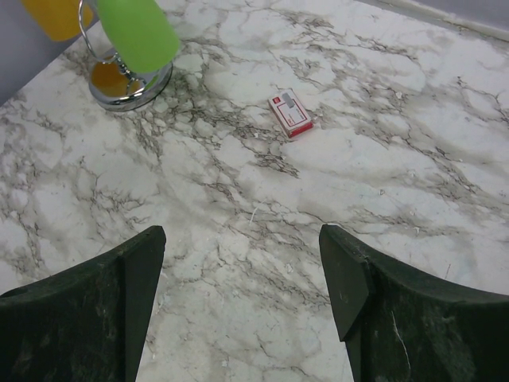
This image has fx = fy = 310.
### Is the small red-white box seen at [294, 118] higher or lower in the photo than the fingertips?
Higher.

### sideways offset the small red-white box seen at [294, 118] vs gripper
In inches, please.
Right 2.5 inches.

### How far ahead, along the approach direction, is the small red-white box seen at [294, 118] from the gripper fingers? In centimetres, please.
26.7 centimetres.

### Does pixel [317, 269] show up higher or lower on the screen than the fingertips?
Lower.

